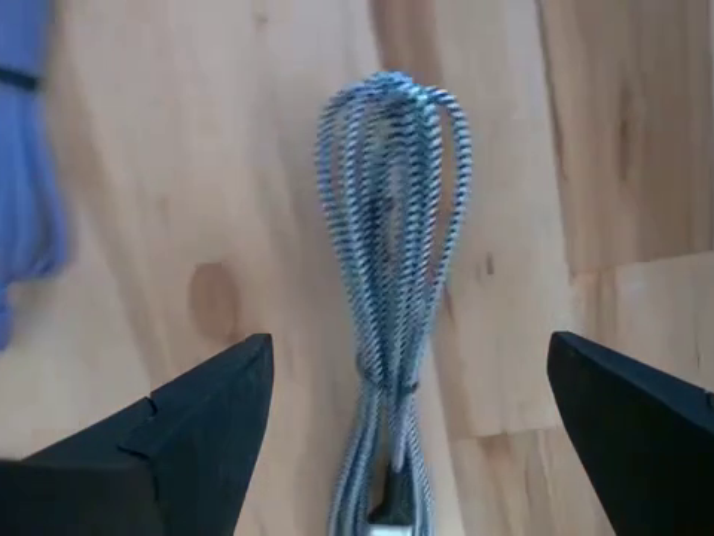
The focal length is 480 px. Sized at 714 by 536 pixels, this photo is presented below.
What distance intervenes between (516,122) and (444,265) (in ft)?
0.151

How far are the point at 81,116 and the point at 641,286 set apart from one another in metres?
0.179

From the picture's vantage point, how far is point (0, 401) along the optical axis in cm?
17.5

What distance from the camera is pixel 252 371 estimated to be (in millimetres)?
89

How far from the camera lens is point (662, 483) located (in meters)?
0.070

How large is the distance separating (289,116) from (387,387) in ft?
0.280

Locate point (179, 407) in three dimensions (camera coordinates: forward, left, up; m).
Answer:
(0.070, 0.026, -0.020)

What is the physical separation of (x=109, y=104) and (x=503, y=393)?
15.2 cm

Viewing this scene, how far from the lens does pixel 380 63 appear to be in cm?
13.7

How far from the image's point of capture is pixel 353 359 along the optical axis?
15.8 centimetres

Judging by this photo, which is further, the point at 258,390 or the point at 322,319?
the point at 322,319

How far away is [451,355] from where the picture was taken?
0.155 meters

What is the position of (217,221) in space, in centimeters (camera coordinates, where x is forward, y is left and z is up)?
(15.2, 4.3, 1.5)

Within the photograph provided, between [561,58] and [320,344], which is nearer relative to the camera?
[561,58]

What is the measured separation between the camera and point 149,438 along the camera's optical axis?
0.062 metres

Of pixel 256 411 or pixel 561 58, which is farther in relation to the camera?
pixel 561 58

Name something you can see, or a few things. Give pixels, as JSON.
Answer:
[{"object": "striped cable", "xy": [391, 224]}]

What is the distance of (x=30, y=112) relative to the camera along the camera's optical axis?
143 mm
